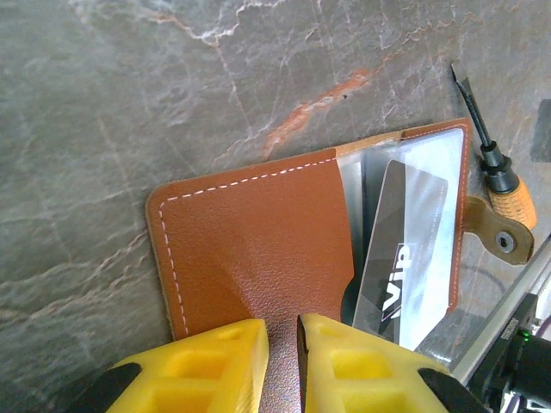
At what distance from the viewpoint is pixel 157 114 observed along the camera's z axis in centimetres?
7.0

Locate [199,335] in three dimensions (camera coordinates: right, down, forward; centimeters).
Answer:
(-1.6, 2.9, 7.7)

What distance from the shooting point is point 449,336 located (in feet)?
0.753

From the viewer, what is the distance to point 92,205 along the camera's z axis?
64mm

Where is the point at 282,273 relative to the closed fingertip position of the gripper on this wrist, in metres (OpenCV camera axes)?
(0.002, -0.016, 0.001)

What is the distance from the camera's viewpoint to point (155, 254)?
0.241 ft

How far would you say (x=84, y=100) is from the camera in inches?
2.39

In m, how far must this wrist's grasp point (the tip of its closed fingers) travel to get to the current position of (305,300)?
0.014

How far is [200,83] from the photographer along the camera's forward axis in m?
0.075

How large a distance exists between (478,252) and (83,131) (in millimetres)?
262

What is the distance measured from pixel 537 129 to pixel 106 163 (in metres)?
0.366

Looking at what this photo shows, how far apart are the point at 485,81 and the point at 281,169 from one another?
0.174 meters

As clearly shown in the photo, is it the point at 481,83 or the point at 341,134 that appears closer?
the point at 341,134

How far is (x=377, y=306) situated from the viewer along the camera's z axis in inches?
4.92

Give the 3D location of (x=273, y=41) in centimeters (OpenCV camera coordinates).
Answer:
(0.1, -4.3, 8.7)

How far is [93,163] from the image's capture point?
0.208 feet

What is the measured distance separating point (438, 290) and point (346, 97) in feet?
0.360

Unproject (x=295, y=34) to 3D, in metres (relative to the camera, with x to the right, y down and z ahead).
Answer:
(0.007, -0.047, 0.092)

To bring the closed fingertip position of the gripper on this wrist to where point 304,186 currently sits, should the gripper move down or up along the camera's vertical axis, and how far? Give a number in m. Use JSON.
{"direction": "up", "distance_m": 0.041}

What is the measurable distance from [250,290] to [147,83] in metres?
0.054

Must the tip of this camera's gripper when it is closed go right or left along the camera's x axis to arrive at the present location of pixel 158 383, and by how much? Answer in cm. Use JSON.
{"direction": "left", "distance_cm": 2.1}

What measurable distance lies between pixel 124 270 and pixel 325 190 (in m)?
0.059

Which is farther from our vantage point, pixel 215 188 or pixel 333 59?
pixel 333 59

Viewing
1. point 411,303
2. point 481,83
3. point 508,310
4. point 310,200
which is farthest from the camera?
point 508,310

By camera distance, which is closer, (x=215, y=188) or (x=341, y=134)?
(x=215, y=188)

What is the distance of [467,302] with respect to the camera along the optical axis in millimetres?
245

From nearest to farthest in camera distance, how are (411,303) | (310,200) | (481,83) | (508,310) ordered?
(310,200), (411,303), (481,83), (508,310)
